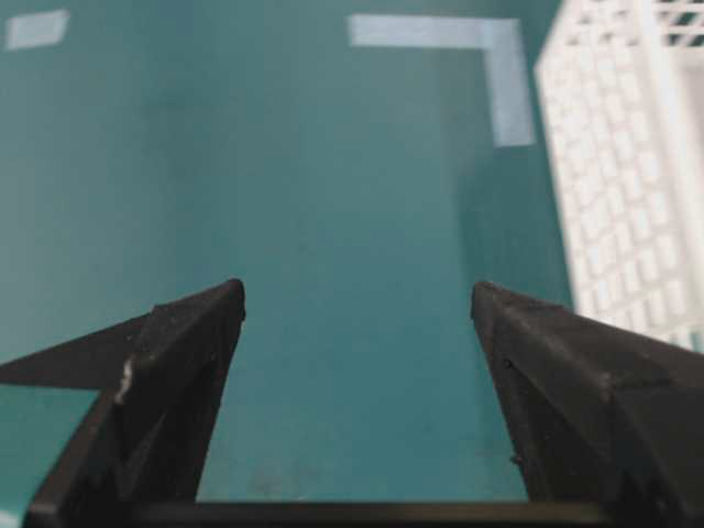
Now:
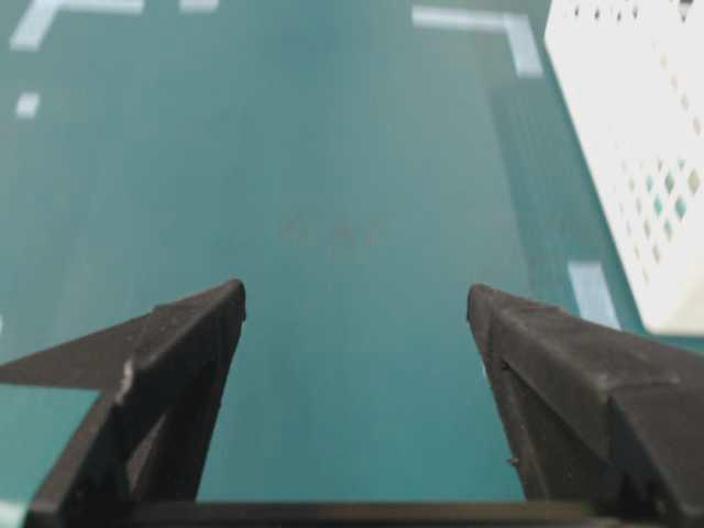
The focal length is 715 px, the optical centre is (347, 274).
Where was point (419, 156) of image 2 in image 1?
[356, 332]
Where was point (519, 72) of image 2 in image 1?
[498, 140]
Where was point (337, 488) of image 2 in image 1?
out of view
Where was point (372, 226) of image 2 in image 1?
[292, 470]
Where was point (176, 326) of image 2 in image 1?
on the gripper
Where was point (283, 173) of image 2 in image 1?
hidden
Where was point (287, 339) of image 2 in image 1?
out of view
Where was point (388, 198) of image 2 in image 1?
[314, 417]
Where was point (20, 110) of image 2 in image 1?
out of view
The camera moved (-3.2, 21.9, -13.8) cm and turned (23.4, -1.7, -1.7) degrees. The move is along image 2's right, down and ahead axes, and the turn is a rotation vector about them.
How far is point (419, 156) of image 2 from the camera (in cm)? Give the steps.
Same point in image 1: (356, 332)
Lens distortion: small
With the camera's turn undone = (356, 332) rotated by (-23.4, 1.7, 1.7) degrees = (373, 656)
Shift in y = 656 − 156 = 500 px
Pixels from centre = 656 − 274 = 382 px
Depth = (focal length × move down − pixels from centre × move ahead) ÷ shift = (715 × 21.9 − 382 × (-13.8)) ÷ 500 = (15658.5 − (-5271.6)) ÷ 500 = 20930.1 ÷ 500 = 41.9 cm
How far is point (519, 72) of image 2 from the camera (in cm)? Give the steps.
Same point in image 1: (498, 140)
Lens distortion: small
With the camera's turn undone = (498, 140) rotated by (-23.4, 1.7, 1.7) degrees = (522, 441)
Shift in y = 441 − 72 = 369 px
Pixels from centre = 441 − 274 = 167 px
Depth = (focal length × move down − pixels from centre × move ahead) ÷ shift = (715 × 21.9 − 167 × (-13.8)) ÷ 369 = (15658.5 − (-2304.6)) ÷ 369 = 17963.1 ÷ 369 = 48.7 cm
